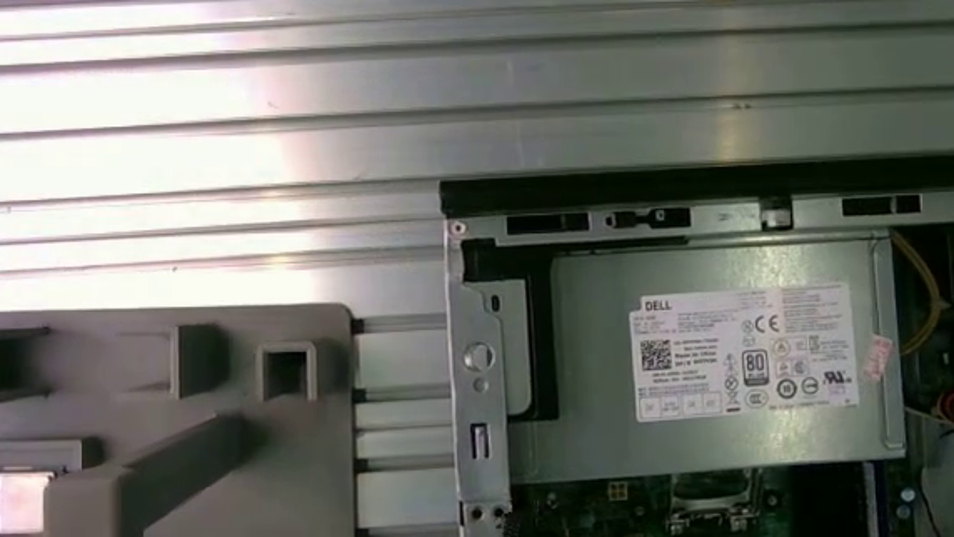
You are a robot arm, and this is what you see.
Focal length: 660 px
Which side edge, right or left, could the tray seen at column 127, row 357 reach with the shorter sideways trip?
left
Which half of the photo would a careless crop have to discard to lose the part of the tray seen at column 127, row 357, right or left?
left
